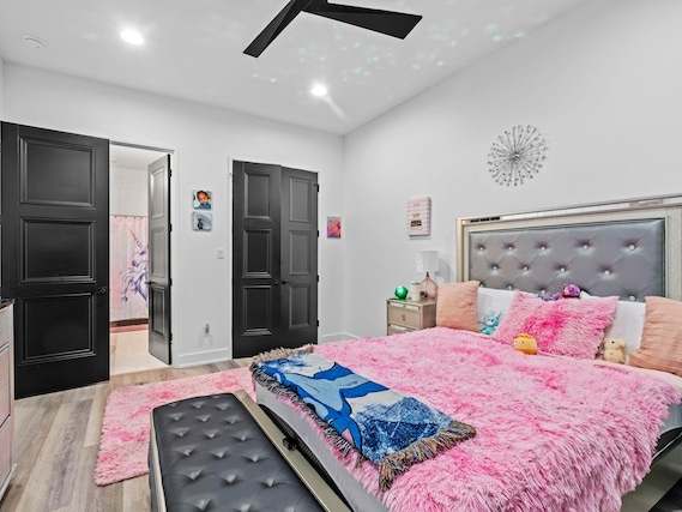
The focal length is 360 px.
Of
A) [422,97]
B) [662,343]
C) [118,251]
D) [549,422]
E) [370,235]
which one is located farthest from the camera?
[118,251]

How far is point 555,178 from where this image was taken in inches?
107

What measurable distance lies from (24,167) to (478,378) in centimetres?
391

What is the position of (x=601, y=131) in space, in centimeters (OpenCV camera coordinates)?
(175, -84, 247)

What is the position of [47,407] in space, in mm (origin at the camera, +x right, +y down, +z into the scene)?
(-2386, 1226, 2918)

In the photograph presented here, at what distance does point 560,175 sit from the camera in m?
2.70

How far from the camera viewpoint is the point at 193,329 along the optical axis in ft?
13.2

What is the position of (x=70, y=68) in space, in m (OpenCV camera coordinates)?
(-2.46, -1.70, 3.27)

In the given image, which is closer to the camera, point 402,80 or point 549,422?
point 549,422

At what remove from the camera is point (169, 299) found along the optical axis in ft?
13.0

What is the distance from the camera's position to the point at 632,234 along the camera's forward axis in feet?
7.45

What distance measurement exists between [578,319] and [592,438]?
1.20 m

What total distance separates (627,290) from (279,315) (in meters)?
3.43

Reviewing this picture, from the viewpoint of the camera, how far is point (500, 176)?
10.2 ft

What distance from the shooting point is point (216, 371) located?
3.82m

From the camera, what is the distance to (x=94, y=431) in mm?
2528

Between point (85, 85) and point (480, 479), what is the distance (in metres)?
4.36

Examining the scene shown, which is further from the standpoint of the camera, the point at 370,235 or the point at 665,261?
the point at 370,235

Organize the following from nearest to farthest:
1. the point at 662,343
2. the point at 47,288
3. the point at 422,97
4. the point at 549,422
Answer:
the point at 549,422 → the point at 662,343 → the point at 47,288 → the point at 422,97

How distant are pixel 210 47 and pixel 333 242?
9.23ft

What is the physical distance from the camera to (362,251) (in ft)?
15.9

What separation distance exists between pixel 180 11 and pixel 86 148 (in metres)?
1.70
